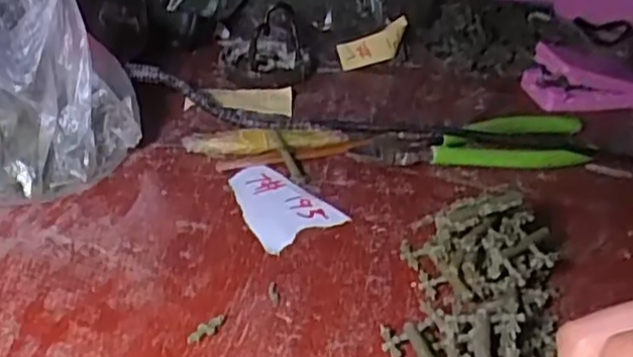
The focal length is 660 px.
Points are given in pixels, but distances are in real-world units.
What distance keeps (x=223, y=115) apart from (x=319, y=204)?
9.6 centimetres

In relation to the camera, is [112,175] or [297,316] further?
[112,175]

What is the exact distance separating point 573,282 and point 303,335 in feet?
0.467

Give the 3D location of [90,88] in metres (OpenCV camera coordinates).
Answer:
(-0.126, -0.050, 0.357)

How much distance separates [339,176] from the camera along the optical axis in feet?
1.332

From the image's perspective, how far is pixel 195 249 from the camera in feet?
1.086

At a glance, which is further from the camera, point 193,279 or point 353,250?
point 353,250

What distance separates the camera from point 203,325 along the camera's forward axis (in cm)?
28.2

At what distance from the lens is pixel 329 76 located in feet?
1.764

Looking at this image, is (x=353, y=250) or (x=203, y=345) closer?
(x=203, y=345)

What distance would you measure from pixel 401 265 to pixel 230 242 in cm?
8.7

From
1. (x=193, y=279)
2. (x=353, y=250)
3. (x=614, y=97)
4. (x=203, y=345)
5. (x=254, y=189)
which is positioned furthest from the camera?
(x=614, y=97)

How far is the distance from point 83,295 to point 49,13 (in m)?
0.143

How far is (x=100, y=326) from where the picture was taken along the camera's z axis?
0.911 feet

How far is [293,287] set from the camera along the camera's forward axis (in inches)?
12.44

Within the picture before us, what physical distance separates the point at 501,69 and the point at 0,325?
429 millimetres

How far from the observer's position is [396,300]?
1.049 feet

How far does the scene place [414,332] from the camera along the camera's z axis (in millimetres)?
287

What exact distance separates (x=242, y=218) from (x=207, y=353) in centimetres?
10.0

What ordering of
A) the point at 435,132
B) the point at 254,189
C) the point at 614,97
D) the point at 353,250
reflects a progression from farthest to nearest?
the point at 614,97 → the point at 435,132 → the point at 254,189 → the point at 353,250

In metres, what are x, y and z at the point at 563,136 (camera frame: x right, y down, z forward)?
(0.161, -0.027, 0.476)

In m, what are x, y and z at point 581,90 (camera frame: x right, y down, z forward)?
(0.184, -0.061, 0.513)

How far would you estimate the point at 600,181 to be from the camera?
1.438 ft
